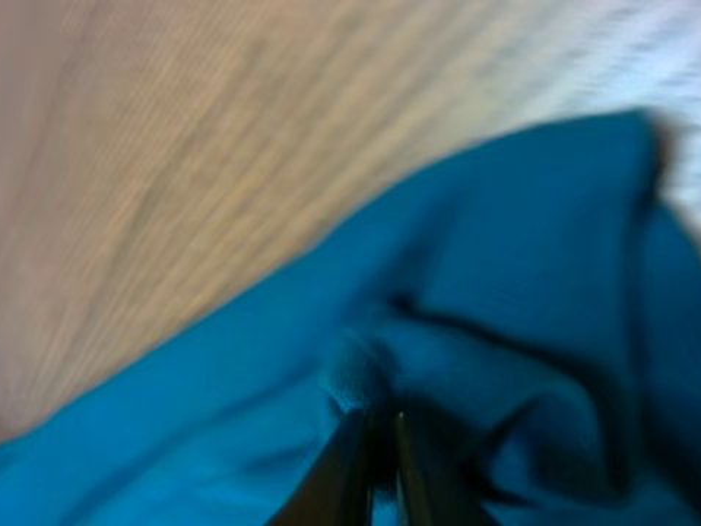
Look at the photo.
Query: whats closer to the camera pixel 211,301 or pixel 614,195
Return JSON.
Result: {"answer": "pixel 614,195"}
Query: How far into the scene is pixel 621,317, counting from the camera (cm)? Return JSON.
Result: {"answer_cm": 10.1}
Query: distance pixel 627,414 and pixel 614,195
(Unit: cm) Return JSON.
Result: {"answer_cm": 4.8}
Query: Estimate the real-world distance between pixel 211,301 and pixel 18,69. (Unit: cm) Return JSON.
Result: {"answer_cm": 23.1}
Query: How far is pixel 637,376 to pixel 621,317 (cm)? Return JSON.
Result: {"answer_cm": 1.4}
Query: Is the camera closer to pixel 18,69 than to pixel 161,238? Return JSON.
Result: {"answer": false}
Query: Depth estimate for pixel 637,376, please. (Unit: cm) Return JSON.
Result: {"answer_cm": 10.1}
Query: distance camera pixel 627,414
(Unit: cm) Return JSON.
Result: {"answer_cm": 10.0}
